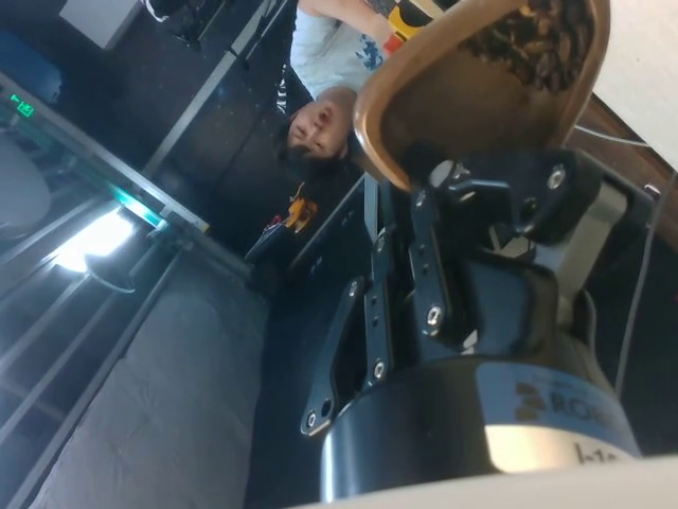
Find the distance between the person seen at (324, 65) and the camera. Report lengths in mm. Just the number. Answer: 1913
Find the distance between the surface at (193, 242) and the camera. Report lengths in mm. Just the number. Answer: 4717
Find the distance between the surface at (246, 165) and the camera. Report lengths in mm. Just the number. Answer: 4828
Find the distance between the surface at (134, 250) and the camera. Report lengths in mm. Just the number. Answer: 4197
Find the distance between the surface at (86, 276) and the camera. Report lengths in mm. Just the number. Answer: 3537
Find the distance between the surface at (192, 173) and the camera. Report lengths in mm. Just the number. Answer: 4805
